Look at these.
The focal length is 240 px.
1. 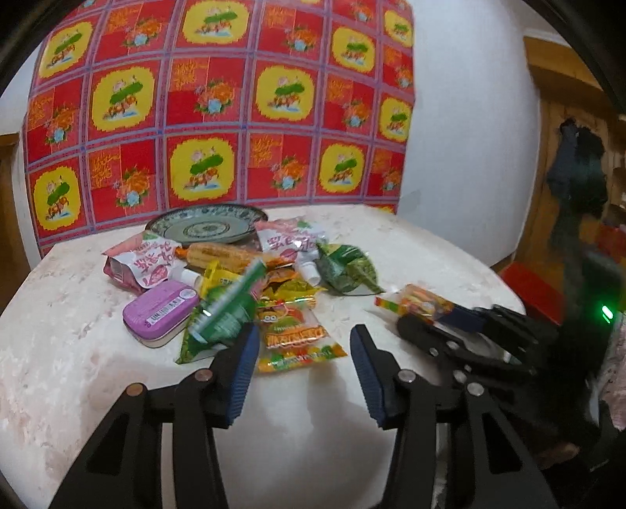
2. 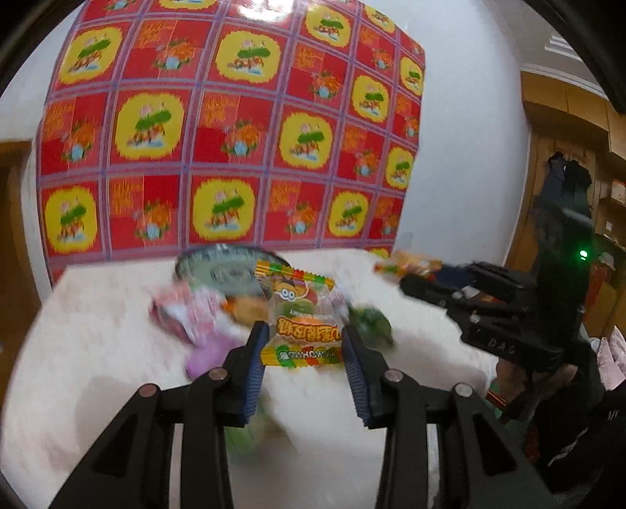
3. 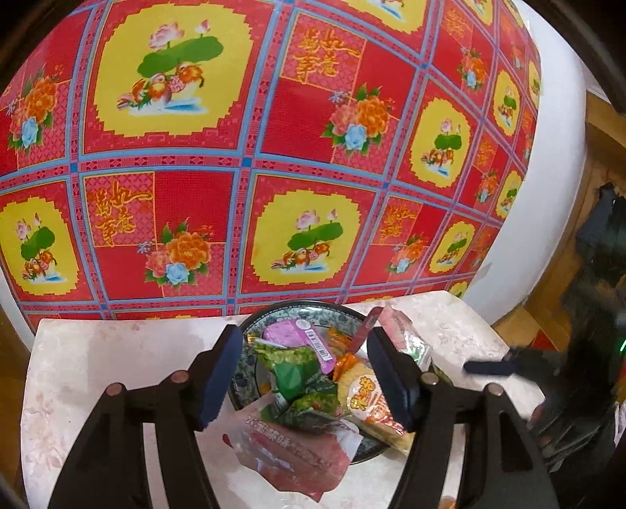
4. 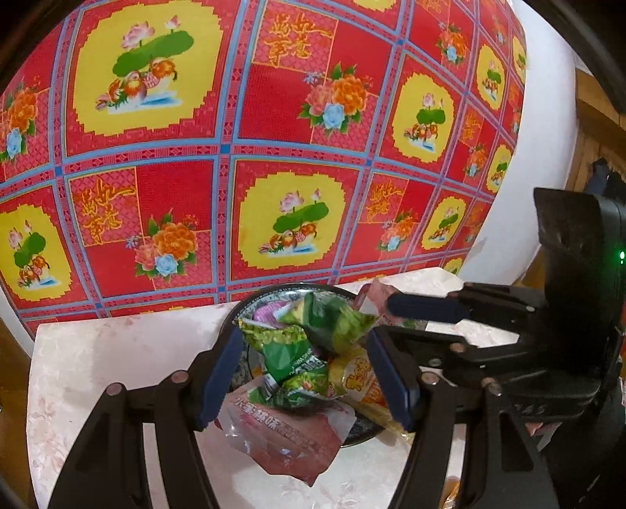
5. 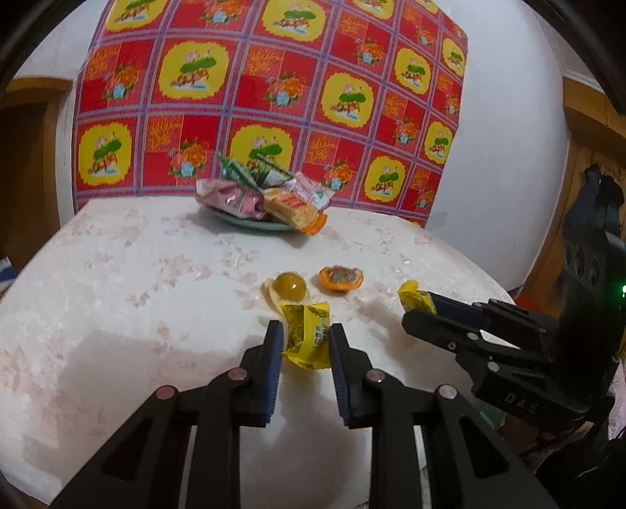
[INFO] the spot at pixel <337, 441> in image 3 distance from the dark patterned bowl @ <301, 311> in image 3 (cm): 16.0
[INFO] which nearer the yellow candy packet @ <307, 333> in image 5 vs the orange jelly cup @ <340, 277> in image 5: yellow candy packet
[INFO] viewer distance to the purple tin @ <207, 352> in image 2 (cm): 18.7
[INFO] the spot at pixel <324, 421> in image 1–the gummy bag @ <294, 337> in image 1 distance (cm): 5.1
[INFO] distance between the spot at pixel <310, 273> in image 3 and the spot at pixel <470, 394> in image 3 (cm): 22.0
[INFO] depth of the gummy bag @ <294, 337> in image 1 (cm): 13.2
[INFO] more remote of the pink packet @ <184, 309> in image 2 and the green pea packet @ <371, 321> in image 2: green pea packet
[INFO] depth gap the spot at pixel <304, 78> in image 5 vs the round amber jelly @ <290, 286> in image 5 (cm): 15.9
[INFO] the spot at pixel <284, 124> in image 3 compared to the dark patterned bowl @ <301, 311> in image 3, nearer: spot at pixel <284, 124> in image 3
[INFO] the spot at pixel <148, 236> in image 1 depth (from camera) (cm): 20.9
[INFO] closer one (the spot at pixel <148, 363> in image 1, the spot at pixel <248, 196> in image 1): spot at pixel <148, 363> in image 1
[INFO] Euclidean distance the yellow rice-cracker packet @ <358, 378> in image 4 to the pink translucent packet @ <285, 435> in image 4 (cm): 6.9
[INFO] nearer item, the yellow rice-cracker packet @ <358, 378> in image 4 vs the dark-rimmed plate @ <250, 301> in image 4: yellow rice-cracker packet
